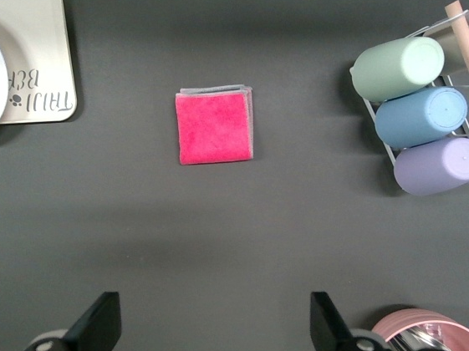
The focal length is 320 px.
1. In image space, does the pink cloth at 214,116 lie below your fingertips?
No.
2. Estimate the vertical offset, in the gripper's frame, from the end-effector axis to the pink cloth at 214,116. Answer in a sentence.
In the tool frame, the vertical correction needed to align with the pink cloth at 214,116 is 134 mm up.
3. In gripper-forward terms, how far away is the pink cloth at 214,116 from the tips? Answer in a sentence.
Along where the gripper points, the separation between its tips and the pink cloth at 214,116 is 367 mm.
